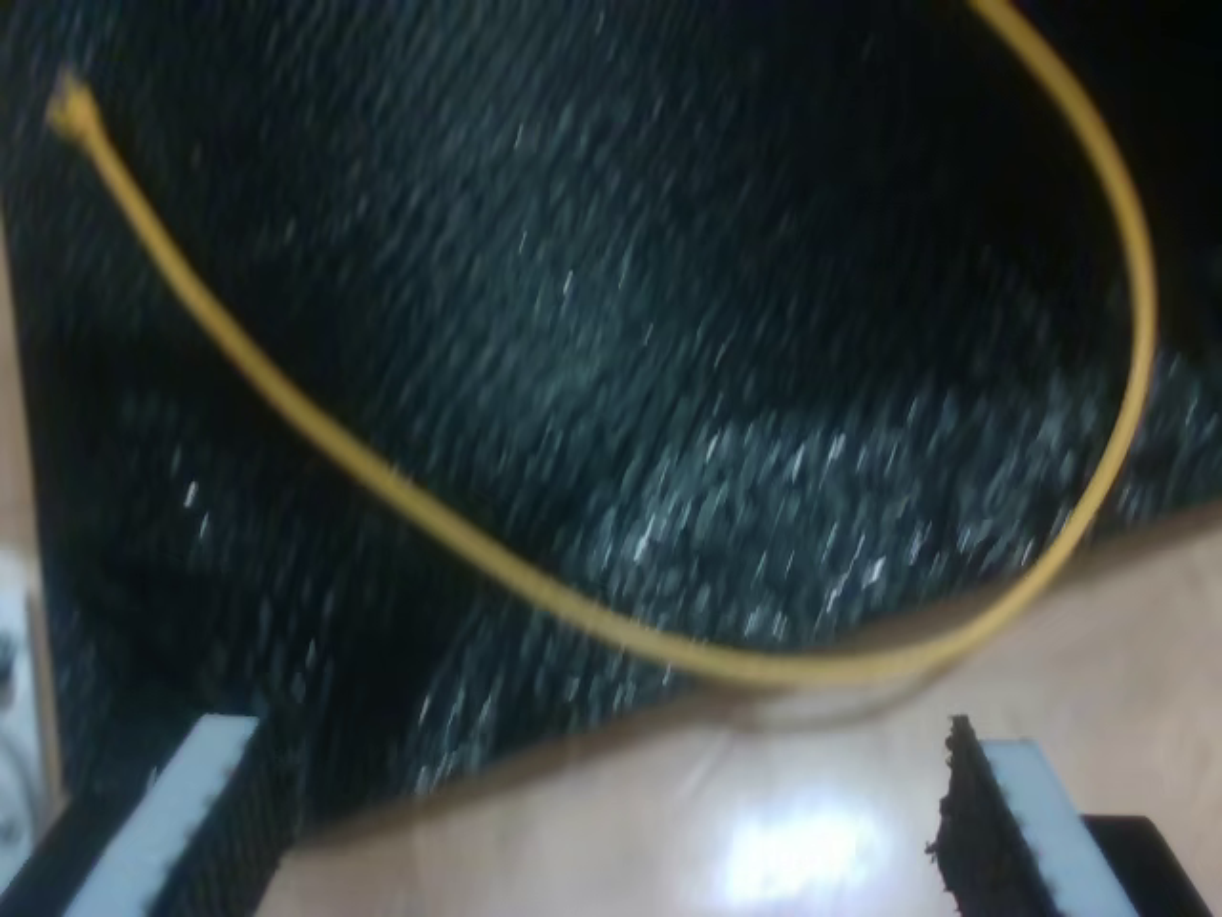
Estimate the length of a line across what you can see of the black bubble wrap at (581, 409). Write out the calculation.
Actual size ≈ 37.5 cm
Edge pixels: (29, 409), (1114, 409)
Size in the image = 1114 - 29 = 1085 px
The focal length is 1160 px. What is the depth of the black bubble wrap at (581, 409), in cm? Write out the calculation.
Distance = focal length · actual size / size in the image = 1160 · 37.5 / 1085 = 40.1 cm
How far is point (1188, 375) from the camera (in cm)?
39.8
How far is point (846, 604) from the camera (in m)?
0.382
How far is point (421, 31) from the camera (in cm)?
45.5
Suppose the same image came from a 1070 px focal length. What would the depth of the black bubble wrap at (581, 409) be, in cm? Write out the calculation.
Distance = focal length · actual size / size in the image = 1070 · 37.5 / 1085 = 37.0 cm
